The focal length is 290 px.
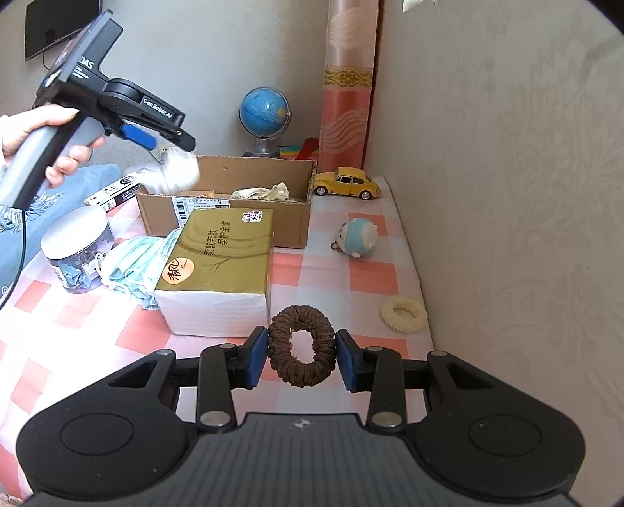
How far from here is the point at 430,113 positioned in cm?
31.6

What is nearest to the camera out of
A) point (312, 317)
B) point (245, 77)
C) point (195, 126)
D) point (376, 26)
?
point (312, 317)

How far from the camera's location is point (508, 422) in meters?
0.046

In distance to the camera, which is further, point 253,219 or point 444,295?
point 253,219

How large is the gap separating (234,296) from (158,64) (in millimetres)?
1419

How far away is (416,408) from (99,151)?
1870 millimetres

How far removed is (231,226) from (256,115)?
2.981 ft

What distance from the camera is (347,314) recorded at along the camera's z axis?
0.283 meters

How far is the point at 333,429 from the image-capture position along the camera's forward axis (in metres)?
0.052

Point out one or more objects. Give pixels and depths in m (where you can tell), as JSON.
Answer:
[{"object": "gold tissue pack", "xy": [218, 269], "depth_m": 0.237}, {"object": "brown hair scrunchie", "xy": [302, 351]}, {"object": "clear jar", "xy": [76, 254]}, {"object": "plush toy", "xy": [357, 242], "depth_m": 0.329}]

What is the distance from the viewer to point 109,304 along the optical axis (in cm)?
27.5

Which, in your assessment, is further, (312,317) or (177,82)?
(177,82)

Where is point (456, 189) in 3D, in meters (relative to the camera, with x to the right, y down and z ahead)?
(0.151, -0.076, 0.251)

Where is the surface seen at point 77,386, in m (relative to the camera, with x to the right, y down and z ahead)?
(-0.209, 0.112, 0.193)

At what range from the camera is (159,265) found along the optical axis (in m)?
0.278

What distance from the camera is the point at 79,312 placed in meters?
0.261

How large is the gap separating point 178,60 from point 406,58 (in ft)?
3.722

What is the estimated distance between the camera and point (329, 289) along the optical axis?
0.309m
